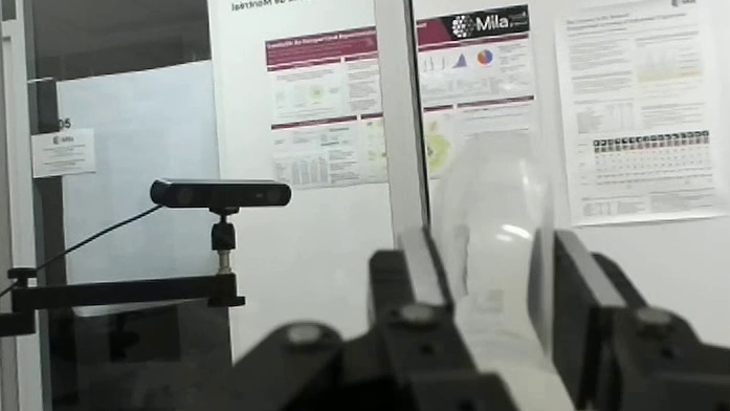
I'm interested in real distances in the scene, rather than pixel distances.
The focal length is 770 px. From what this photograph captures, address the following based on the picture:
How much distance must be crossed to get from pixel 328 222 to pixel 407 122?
1.233 metres

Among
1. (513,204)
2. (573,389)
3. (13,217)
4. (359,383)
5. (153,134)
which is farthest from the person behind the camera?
(153,134)

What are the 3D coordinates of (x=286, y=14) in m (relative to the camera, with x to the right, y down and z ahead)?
(-0.299, -0.725, 2.896)

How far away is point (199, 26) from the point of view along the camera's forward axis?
2.979 m

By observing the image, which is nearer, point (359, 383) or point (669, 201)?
point (359, 383)

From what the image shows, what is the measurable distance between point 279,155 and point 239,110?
23.9 centimetres

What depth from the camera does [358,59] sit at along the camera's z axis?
2.843 metres

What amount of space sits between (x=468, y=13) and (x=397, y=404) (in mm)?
2892

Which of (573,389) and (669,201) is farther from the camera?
(669,201)

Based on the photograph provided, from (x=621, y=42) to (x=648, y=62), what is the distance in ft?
0.387

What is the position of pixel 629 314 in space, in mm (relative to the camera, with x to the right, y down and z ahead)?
(45, 18, 132)

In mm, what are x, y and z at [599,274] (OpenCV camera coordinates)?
(45, 13, 150)

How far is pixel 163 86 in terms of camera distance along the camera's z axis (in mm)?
3088

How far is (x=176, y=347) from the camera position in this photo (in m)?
3.385

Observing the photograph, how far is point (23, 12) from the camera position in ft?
10.334

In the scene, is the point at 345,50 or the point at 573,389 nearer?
the point at 573,389

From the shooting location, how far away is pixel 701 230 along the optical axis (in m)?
2.720

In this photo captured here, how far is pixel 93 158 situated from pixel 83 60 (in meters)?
0.406

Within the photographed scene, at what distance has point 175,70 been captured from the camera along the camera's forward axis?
10.077 feet

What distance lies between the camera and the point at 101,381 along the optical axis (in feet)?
11.433

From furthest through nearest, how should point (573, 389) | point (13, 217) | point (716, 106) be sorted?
point (716, 106)
point (13, 217)
point (573, 389)

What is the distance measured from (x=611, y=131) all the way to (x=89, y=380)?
2.503 meters

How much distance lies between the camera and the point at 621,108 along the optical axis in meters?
2.776
